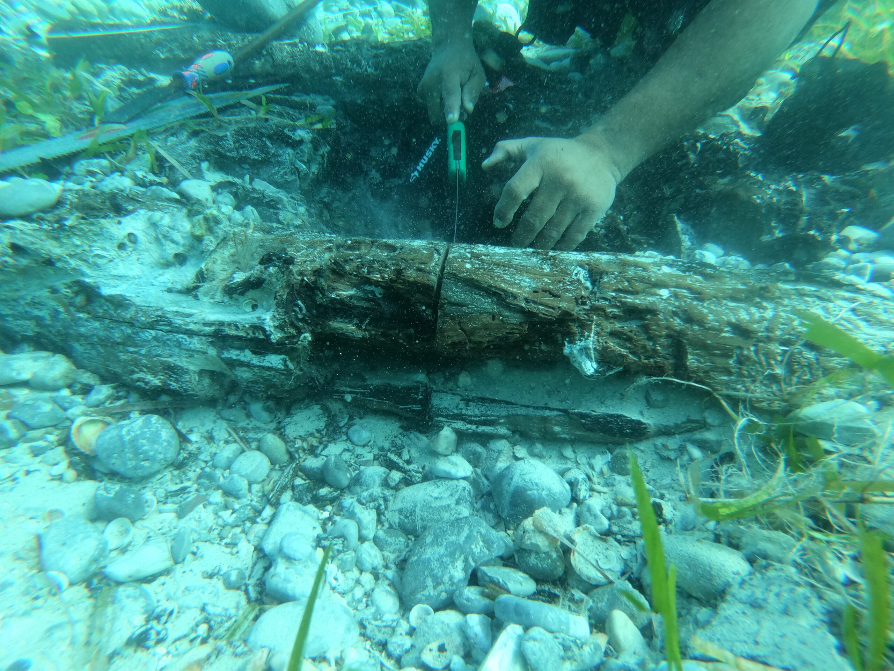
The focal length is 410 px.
Prompt: Can you tell me which is farther away, the green saw handle @ (456, 151) or the round gray pebble @ (138, 446)?
Response: I'd go with the green saw handle.

Prompt: How far is the spot at (892, 337) from where the picture was taken?
Response: The spot at (892, 337) sits about 36.0 cm away.

Prompt: Which is closer to where the photo was taken from, the spot at (614, 160) or the spot at (253, 355)?
Response: The spot at (253, 355), I think.

Prompt: Tell me if the spot at (842, 494) is nearer to the camera than 10 cm.
Response: No.

